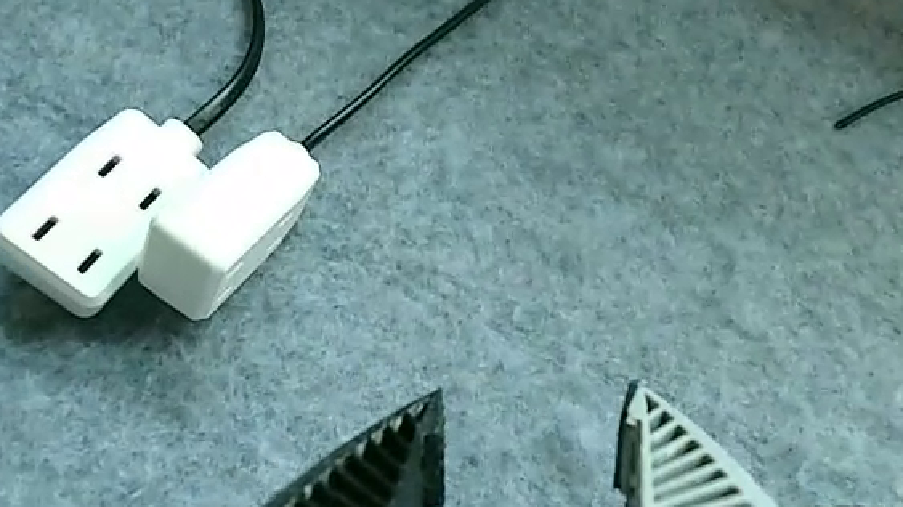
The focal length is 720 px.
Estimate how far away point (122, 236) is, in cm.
17.8
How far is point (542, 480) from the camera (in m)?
0.21
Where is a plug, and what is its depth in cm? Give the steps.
Position in the image: (72, 233)
Endpoints: (30, 285), (174, 120)
Size in the image = √((174 − 30)² + (285 − 120)²) = 219 px
Real size ≈ 5.6 cm
Depth = focal length × real size / size in the image = 720 × 5.6 / 219 = 18.4 cm
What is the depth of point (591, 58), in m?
0.28
